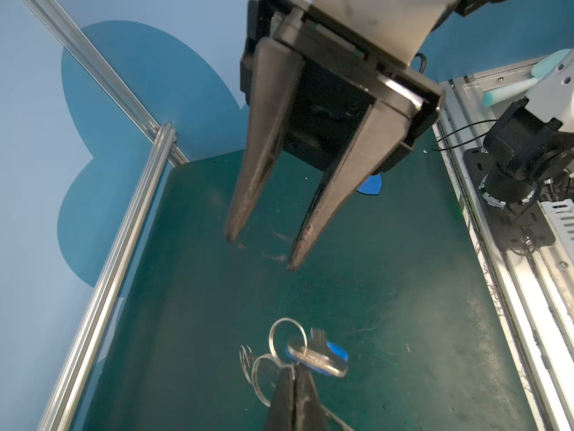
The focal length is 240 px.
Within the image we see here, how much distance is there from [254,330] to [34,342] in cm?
36.4

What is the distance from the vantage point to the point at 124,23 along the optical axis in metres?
0.523

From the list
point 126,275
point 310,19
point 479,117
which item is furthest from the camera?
point 126,275

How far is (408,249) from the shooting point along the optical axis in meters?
0.419

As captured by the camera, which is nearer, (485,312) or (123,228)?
(485,312)

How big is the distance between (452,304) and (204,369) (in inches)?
16.75

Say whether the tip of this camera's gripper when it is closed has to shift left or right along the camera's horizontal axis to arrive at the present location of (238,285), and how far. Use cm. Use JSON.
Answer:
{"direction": "left", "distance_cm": 9.9}

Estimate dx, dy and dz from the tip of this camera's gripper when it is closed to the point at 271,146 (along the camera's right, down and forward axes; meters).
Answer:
(-0.008, -0.087, 0.019)

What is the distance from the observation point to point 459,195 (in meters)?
0.440

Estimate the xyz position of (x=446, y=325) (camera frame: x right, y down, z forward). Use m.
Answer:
(0.239, 0.154, 0.342)

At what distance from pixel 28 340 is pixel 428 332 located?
2.098ft

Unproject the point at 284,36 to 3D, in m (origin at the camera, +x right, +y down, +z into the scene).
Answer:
(-0.001, -0.068, 0.107)

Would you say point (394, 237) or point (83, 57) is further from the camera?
point (83, 57)

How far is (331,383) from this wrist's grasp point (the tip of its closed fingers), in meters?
0.320

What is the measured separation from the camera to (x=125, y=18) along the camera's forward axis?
51.6 centimetres

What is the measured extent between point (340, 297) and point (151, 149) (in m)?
0.595

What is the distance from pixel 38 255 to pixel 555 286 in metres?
0.822

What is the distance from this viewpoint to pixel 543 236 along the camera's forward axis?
35.7 cm

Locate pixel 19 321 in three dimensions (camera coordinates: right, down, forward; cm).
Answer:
(-42.9, 15.8, 38.4)

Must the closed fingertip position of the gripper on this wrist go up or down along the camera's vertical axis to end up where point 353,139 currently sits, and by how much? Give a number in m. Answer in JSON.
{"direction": "up", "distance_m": 0.090}

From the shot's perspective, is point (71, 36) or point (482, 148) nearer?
point (482, 148)

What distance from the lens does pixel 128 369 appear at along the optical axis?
0.458m

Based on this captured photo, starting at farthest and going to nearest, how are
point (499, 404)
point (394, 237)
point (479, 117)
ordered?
1. point (479, 117)
2. point (394, 237)
3. point (499, 404)

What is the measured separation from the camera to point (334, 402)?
332 mm

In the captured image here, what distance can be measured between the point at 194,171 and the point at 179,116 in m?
0.137

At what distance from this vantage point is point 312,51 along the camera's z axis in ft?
0.350

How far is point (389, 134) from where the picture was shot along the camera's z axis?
4.29 inches
